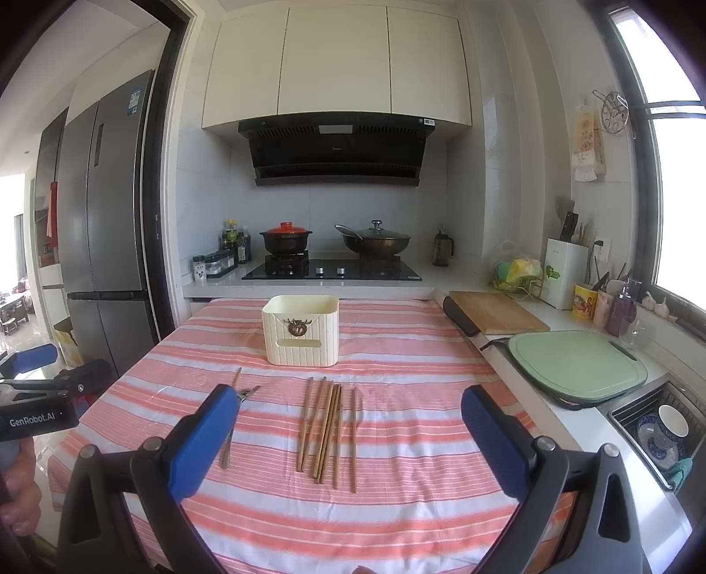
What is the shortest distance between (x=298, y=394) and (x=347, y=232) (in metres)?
0.695

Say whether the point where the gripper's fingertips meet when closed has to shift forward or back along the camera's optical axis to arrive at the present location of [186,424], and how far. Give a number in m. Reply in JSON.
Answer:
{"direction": "back", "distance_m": 0.050}

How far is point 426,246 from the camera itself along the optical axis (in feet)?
5.017

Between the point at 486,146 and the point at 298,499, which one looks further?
the point at 486,146

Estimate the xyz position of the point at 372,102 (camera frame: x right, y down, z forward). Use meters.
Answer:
(0.106, -0.887, 0.942)

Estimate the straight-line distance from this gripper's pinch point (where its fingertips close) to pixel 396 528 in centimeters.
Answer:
25.4

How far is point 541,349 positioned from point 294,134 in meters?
1.318

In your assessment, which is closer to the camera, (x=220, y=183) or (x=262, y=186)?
(x=220, y=183)

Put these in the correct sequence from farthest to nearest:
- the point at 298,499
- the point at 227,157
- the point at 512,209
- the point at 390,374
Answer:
the point at 227,157 → the point at 512,209 → the point at 390,374 → the point at 298,499

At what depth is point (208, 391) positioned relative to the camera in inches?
18.81

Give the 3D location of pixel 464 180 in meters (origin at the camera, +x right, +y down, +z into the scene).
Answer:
(0.578, -0.621, 1.162)

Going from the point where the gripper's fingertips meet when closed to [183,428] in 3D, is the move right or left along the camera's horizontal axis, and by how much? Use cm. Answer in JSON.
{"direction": "left", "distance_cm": 6.0}

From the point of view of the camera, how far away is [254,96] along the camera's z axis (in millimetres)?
915

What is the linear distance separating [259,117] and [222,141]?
392mm

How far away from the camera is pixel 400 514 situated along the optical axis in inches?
10.02

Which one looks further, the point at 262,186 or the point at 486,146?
the point at 262,186

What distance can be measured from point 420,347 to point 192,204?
111.3 cm

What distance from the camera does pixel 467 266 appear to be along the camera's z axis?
3.917ft

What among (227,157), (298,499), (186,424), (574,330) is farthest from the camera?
(227,157)

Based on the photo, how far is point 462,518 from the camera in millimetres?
236

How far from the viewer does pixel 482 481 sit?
28.8 centimetres

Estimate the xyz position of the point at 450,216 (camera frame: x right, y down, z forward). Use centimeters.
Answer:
(57.0, -49.9, 138.8)

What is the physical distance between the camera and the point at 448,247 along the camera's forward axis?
1.383 m

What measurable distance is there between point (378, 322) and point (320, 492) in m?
0.579

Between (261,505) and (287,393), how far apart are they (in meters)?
0.250

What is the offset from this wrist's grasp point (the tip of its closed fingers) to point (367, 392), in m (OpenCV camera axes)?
(0.035, 0.132, 0.377)

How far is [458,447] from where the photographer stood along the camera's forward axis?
0.358m
